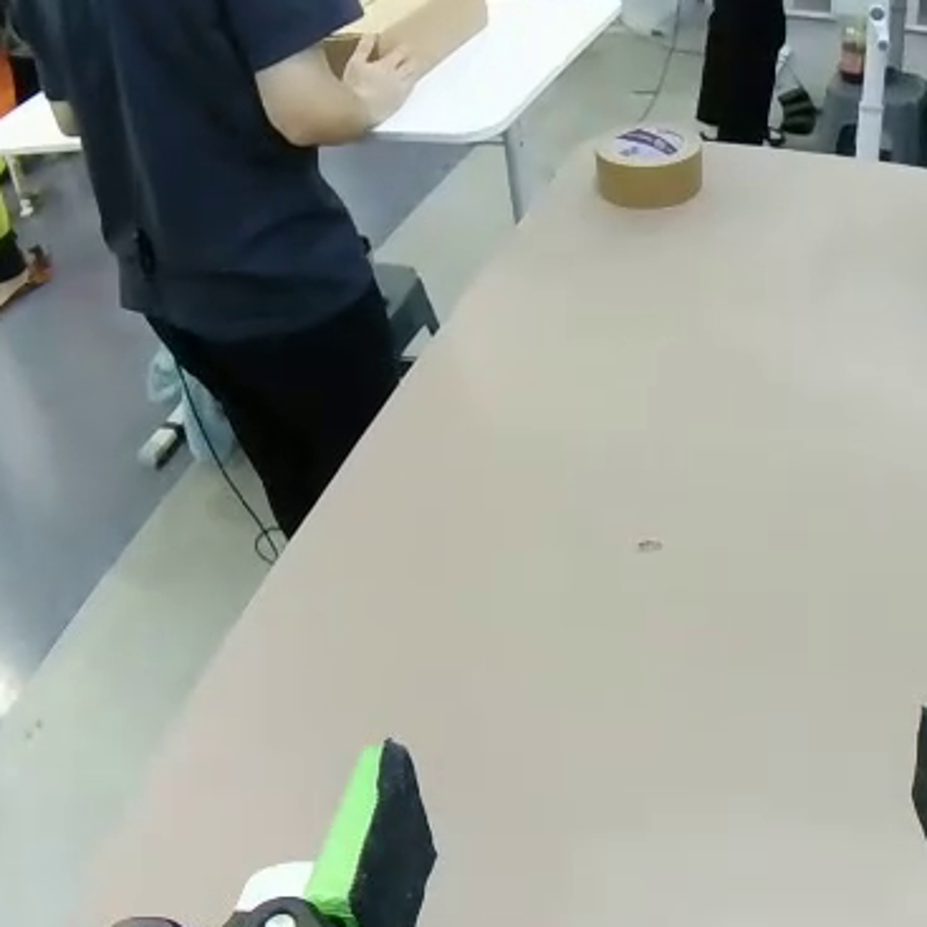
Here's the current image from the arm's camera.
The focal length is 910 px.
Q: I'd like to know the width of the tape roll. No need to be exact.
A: That'd be about 11 cm.
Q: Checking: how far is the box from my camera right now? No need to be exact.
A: It's roughly 120 cm from the lens.
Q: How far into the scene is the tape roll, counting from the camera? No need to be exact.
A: I'd say 86 cm.
